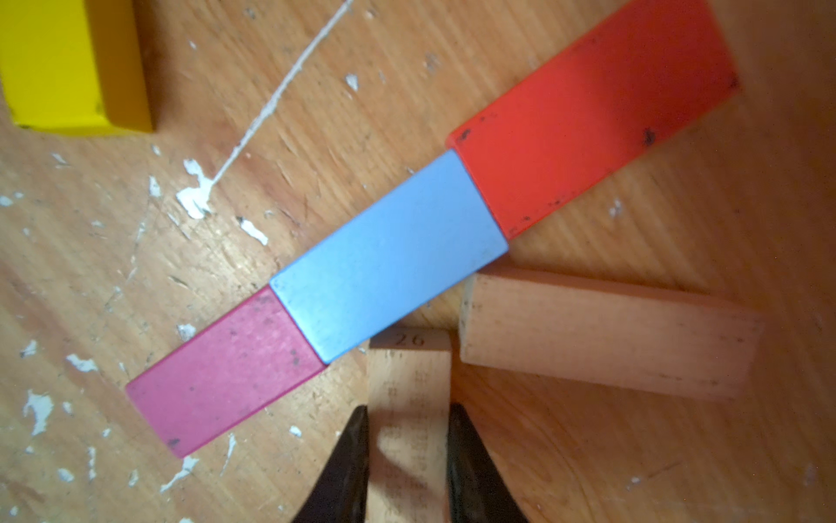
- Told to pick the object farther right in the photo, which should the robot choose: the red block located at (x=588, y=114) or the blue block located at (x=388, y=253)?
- the red block
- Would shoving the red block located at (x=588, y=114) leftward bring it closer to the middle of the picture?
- yes
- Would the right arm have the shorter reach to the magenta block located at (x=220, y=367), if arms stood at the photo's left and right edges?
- no
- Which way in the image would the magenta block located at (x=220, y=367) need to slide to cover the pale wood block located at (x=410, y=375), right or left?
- right
